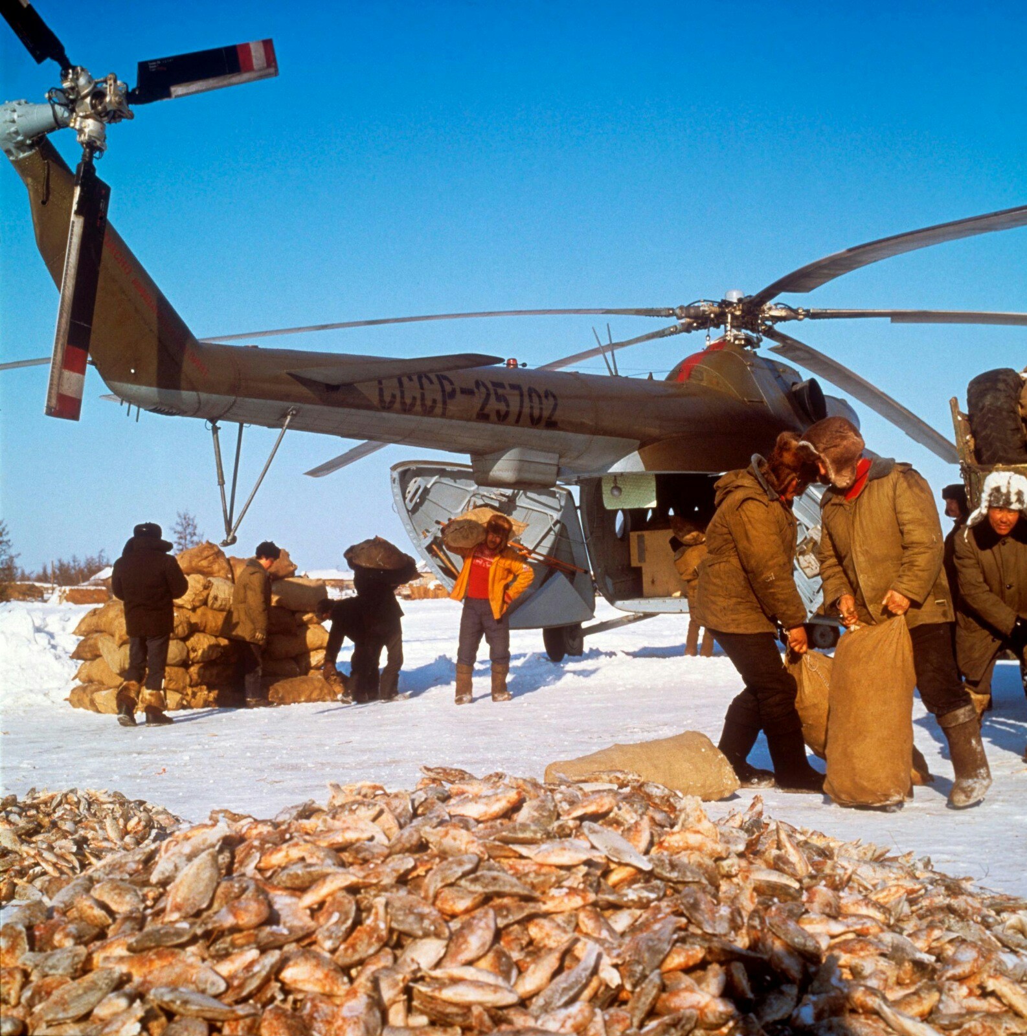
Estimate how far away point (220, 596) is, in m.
8.84
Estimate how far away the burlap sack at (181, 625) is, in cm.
860.2
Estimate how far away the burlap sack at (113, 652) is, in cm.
850.0
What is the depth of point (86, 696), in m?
8.79
